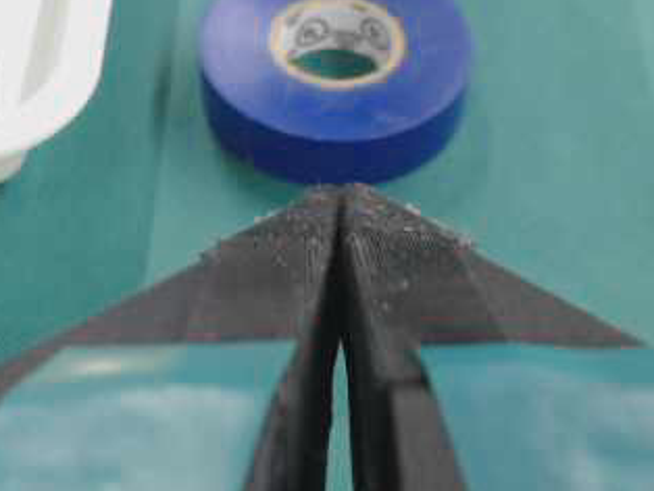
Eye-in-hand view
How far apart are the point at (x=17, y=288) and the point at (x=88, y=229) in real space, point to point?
About 0.020 m.
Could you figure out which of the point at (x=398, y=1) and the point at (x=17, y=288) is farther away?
The point at (x=398, y=1).
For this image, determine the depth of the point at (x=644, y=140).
About 0.309 m.
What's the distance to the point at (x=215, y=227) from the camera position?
About 0.283 m.
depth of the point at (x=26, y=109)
About 0.259 m.
